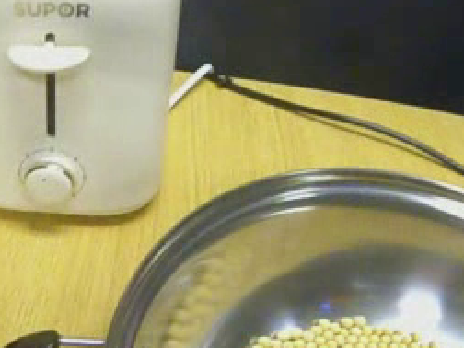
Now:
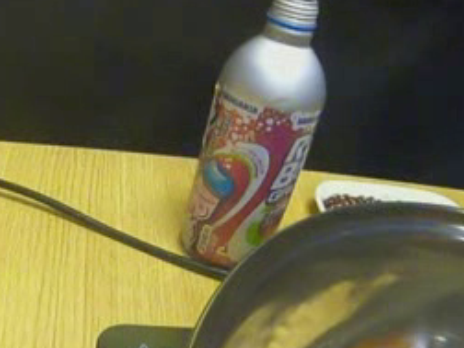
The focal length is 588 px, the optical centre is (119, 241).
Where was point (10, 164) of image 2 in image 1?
[377, 117]
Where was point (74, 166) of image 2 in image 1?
[412, 120]
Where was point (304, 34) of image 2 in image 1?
out of view
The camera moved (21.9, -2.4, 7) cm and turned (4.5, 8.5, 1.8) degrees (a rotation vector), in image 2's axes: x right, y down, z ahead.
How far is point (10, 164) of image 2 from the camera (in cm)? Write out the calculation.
Same point in image 1: (377, 117)
Lens distortion: too large to triangulate
Estimated depth: about 41.1 cm
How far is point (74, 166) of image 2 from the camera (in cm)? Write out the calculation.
Same point in image 1: (412, 120)
Lens distortion: too large to triangulate
Estimated depth: about 42.1 cm
